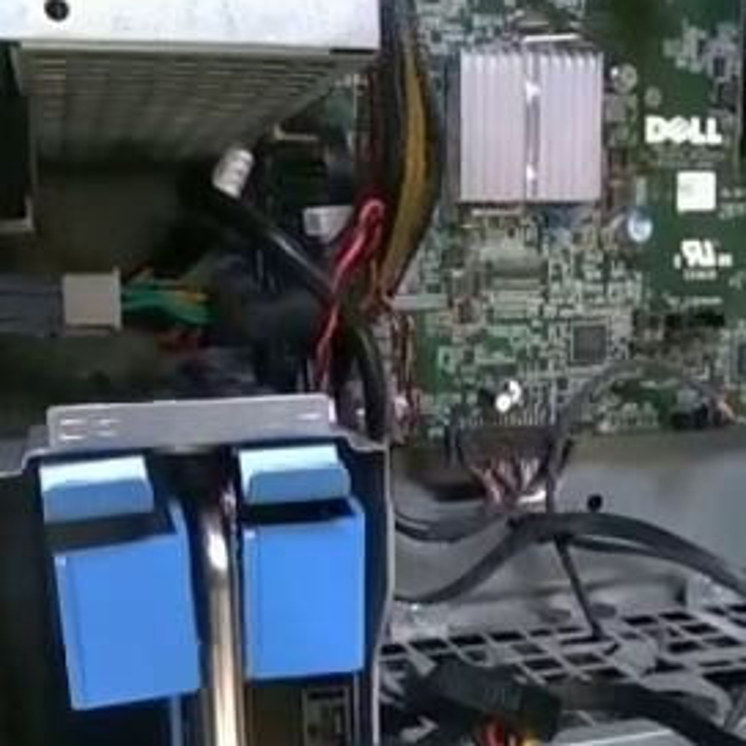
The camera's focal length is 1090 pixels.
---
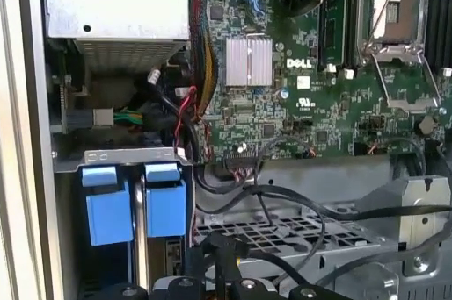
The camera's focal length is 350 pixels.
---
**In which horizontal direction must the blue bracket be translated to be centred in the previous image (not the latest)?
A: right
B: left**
A

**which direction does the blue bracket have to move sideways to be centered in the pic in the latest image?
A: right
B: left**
A

